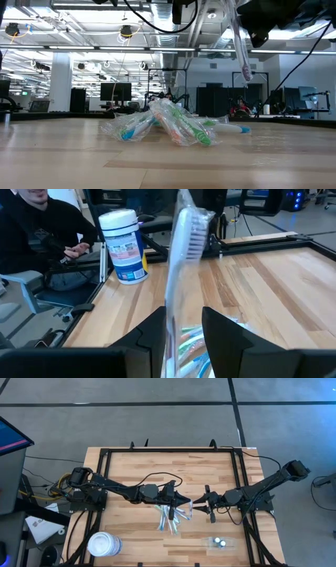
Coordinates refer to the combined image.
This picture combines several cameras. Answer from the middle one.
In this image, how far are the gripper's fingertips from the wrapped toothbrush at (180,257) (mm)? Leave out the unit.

37

